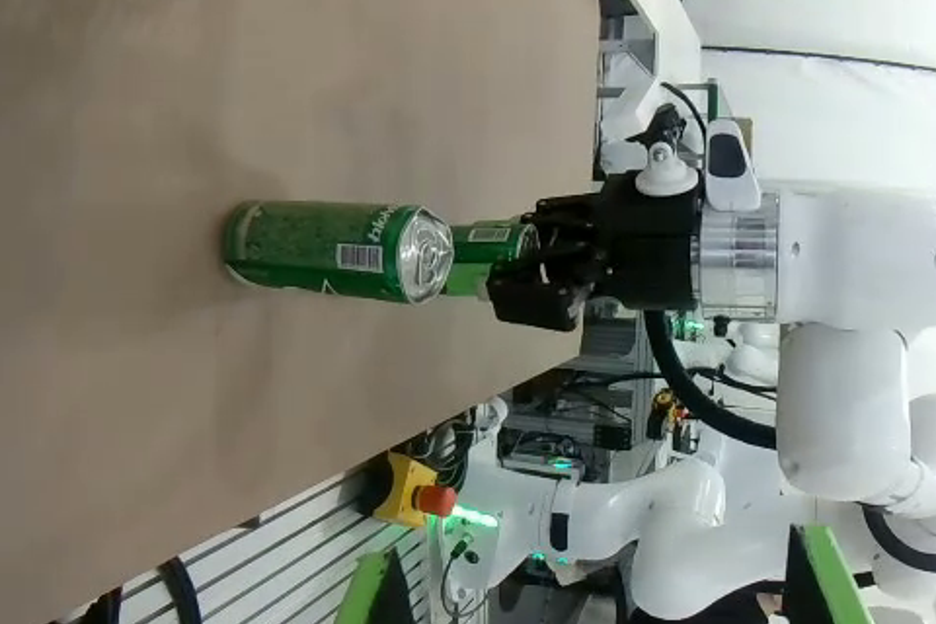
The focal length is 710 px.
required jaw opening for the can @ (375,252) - 0.05 m
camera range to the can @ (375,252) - 0.35 m
